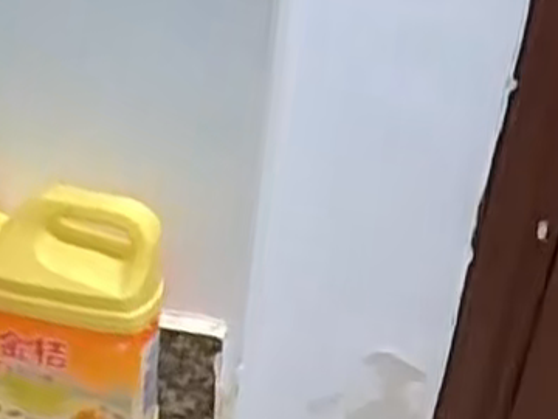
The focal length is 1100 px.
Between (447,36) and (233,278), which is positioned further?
(233,278)

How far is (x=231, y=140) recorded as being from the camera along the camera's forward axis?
0.94m

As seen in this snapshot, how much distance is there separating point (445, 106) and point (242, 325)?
418 millimetres

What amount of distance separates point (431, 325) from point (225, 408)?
1.377 ft

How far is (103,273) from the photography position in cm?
69.8

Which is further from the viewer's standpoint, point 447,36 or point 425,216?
point 425,216

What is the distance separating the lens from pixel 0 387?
29.08 inches

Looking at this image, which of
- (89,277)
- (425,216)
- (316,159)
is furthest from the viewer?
(425,216)

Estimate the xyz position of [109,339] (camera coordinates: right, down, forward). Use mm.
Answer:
(-109, 83, 700)

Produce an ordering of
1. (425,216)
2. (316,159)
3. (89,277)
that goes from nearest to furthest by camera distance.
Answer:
(89,277)
(316,159)
(425,216)

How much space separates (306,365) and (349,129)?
41.3 cm

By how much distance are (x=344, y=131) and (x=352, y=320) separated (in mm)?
353

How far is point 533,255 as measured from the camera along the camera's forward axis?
1.24 m

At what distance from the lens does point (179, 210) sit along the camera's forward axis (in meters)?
1.07

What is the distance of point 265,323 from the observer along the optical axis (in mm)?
1217

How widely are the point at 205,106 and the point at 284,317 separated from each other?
1.242 ft

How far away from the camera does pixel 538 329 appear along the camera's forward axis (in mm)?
1355

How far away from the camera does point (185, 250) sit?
43.91 inches

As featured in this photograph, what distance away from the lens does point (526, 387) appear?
142.9 centimetres

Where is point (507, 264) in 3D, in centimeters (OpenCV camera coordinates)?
(25.4, 6.1, 122.9)

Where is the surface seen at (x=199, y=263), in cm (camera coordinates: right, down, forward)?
(-8.3, 5.5, 113.2)

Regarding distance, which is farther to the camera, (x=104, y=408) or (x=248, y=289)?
(x=248, y=289)

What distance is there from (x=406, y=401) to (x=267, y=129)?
0.50m
